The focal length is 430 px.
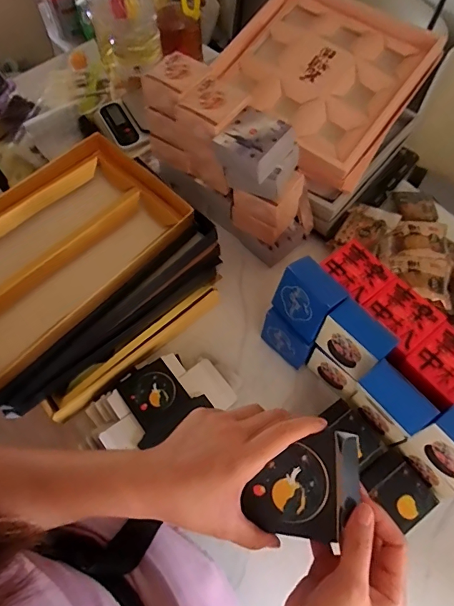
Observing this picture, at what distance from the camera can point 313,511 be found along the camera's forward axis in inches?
13.75

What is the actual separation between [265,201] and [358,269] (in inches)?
7.07

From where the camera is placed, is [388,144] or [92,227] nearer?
[92,227]

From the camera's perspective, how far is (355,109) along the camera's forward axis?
75.7cm

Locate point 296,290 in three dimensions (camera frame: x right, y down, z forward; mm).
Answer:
(97, -17, 597)

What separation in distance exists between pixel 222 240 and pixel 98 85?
1.505 feet

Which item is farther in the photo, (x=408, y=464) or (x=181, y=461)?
(x=408, y=464)

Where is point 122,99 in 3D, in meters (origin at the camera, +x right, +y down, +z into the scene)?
(-0.224, -0.433, 0.901)

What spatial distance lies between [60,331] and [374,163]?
2.061 feet

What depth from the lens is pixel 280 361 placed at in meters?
0.718

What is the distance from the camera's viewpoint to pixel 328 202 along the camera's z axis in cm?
76.5

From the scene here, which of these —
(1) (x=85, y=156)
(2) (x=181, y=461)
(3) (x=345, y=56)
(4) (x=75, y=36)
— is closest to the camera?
(2) (x=181, y=461)

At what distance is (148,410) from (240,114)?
467 millimetres

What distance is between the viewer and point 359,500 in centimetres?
34.2

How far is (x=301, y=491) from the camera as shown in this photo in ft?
1.163

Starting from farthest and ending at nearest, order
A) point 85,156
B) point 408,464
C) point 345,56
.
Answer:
point 345,56
point 85,156
point 408,464

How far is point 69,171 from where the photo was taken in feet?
2.187

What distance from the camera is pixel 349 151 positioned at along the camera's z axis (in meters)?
0.719

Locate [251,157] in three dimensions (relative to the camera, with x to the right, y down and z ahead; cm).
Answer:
(3.4, -20.5, 60.3)

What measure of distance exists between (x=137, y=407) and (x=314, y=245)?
16.69 inches

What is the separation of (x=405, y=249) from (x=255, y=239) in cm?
26.0

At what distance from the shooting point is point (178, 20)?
36.80 inches
